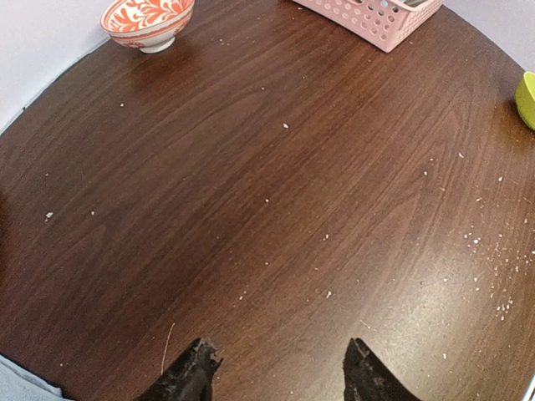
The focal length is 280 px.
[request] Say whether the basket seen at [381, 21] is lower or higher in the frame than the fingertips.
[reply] In the frame, the basket seen at [381, 21] appears higher than the fingertips.
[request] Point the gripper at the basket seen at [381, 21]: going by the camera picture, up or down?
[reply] In image space, the end effector points at the basket after moving up.
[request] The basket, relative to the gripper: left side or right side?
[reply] From the hand's current position, the basket is to the right.
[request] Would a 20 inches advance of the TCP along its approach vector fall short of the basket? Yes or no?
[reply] No
